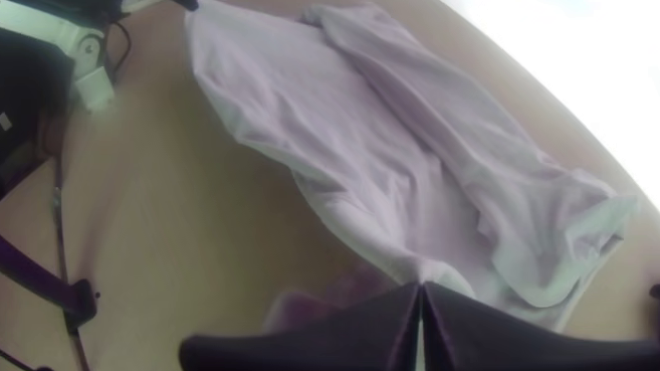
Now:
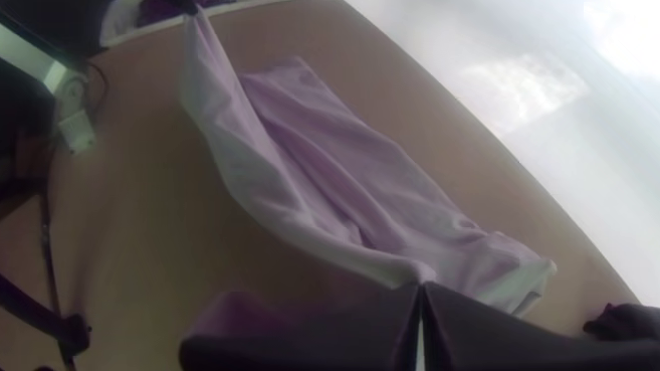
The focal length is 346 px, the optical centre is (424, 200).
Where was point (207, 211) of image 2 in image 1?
[234, 163]
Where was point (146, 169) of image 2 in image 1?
[166, 124]
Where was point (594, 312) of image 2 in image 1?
[659, 276]
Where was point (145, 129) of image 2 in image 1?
[166, 85]
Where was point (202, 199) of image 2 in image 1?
[228, 151]
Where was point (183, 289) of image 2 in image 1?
[204, 249]
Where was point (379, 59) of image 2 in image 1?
[419, 12]
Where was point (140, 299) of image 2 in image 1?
[154, 263]
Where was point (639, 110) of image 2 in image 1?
out of view
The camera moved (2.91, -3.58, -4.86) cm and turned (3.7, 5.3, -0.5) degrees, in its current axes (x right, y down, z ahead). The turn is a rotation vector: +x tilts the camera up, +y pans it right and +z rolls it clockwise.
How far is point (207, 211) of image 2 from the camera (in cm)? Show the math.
Same point in image 1: (234, 163)
Lens distortion: too large to triangulate
Depth by eye: about 37.6 cm
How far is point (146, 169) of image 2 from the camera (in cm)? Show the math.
Same point in image 1: (166, 124)
Lens distortion: too large to triangulate
Depth by eye: about 37.1 cm
